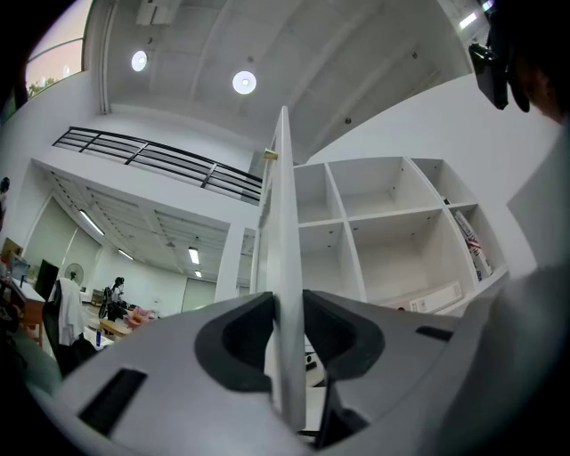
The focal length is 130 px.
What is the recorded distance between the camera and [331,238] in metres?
0.480

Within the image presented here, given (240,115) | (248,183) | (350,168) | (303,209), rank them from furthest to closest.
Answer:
(240,115)
(248,183)
(303,209)
(350,168)

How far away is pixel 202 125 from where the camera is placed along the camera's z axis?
8.447ft

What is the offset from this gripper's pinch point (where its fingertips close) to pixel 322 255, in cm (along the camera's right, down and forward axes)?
(15.1, 6.7, 46.8)

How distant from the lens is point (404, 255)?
48.8 centimetres

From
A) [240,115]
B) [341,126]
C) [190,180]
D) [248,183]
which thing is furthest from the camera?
[341,126]

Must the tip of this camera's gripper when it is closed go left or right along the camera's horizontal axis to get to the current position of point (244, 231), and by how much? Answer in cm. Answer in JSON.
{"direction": "left", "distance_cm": 62.9}

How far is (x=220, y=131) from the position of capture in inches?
110.08

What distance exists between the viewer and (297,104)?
295.3cm

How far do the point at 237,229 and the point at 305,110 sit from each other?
3.792 metres

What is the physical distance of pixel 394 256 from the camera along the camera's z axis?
500 mm

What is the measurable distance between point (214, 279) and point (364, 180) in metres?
5.607

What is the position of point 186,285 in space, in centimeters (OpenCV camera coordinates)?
(-390.6, 223.9, 429.4)

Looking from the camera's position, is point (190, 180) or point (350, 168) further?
point (190, 180)

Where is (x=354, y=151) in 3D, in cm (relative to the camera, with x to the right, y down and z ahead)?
(76.7, -86.4, 130.8)

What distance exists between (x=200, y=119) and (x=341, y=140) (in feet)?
11.238

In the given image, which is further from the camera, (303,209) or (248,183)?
(248,183)

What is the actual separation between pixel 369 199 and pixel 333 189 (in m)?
0.352

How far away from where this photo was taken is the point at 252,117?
3.044m

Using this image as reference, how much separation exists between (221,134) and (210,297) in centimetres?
567.7

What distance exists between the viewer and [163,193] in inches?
56.45

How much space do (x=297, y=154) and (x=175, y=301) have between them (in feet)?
21.998

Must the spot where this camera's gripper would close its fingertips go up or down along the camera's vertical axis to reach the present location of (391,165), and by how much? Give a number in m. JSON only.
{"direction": "up", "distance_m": 0.360}

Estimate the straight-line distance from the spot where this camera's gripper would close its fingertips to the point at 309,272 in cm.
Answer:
48.1

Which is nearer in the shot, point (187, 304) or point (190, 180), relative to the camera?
point (190, 180)

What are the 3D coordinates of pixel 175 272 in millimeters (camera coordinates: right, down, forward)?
(-4329, 1720, 4235)

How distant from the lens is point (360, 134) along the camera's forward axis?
1327 millimetres
